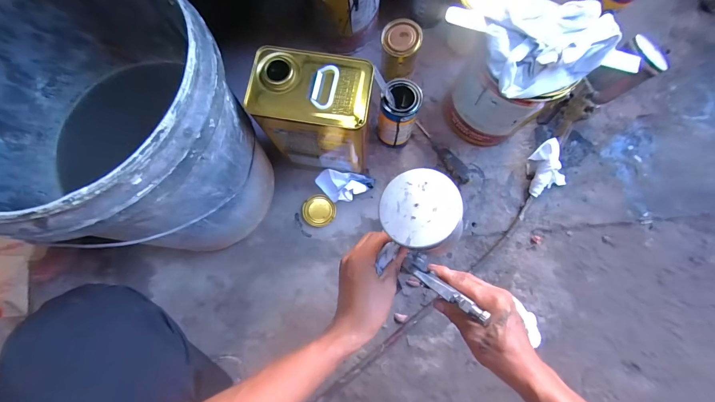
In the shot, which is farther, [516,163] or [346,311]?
[516,163]

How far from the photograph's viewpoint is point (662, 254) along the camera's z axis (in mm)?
615

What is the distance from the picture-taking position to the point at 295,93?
1.411 ft

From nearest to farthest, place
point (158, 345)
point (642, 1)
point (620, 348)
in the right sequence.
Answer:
point (158, 345)
point (620, 348)
point (642, 1)

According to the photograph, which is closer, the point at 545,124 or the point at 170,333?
the point at 170,333

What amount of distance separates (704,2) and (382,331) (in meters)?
0.988

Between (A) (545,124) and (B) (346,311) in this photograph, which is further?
(A) (545,124)

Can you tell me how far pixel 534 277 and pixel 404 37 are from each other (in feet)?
1.707

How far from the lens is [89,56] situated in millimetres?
460

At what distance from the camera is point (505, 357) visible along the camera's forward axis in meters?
0.350

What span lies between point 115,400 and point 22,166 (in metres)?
0.333

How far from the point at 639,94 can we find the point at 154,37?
91.1 cm

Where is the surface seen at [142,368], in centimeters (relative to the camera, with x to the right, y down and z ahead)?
(-21.6, 16.9, 31.9)

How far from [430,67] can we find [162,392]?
702 millimetres

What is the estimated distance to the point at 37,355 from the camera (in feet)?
0.914

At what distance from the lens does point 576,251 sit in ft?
2.057

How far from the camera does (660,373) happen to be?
591mm

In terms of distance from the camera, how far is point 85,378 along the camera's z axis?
0.285 meters

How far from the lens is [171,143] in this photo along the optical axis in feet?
0.983

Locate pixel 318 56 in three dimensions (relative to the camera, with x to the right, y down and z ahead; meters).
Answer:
(-0.054, -0.201, 0.441)

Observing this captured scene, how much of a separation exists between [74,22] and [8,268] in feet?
1.120

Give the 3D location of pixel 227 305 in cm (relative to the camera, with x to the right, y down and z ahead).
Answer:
(-25.4, 20.4, 61.9)

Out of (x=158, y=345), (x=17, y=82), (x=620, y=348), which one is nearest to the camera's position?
(x=158, y=345)
